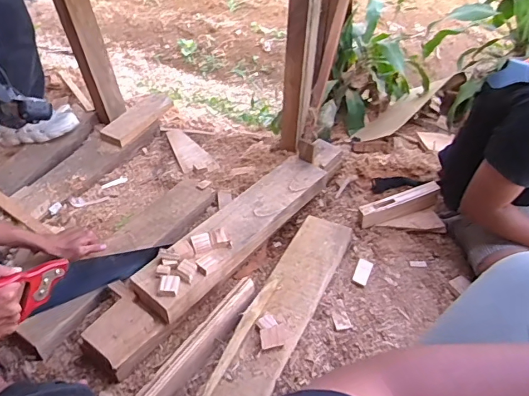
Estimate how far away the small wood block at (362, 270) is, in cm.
108.3
